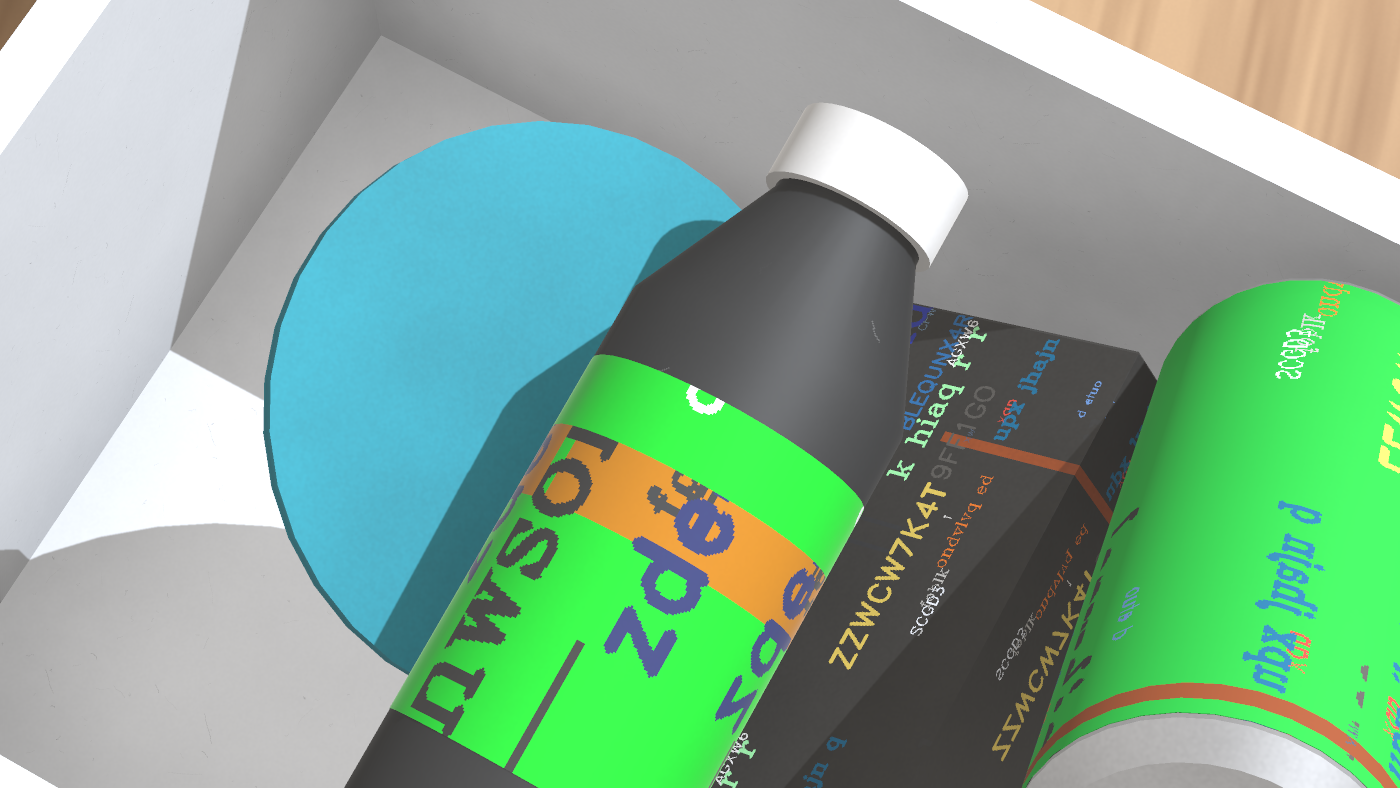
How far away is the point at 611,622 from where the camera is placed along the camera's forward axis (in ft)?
1.305

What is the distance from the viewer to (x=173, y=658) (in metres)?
0.531

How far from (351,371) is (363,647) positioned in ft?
0.367

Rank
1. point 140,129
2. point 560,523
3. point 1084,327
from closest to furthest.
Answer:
point 560,523 < point 140,129 < point 1084,327

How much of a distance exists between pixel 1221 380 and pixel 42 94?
19.6cm

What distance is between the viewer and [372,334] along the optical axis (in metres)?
0.436

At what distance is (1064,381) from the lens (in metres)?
0.461

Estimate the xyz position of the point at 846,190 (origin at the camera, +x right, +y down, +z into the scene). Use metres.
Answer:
(0.023, -0.032, 0.421)

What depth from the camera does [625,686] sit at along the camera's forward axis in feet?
1.302

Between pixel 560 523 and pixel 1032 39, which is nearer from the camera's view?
pixel 560 523

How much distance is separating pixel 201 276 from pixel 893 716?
0.189 metres

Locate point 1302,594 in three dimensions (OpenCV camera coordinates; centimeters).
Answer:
(8.1, 2.7, 36.4)

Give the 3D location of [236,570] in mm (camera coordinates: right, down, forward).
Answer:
(-92, 35, 537)

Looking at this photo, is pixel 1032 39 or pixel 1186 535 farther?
pixel 1032 39

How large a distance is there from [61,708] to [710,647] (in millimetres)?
179

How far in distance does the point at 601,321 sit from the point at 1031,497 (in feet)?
0.254

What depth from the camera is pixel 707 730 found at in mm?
405

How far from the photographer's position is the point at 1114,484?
45.9 centimetres

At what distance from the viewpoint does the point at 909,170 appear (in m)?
0.423

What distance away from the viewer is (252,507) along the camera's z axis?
0.542 metres

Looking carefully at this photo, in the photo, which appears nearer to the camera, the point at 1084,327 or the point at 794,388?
the point at 794,388

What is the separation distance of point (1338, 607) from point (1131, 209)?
126mm

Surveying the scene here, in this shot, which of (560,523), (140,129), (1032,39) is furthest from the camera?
(140,129)
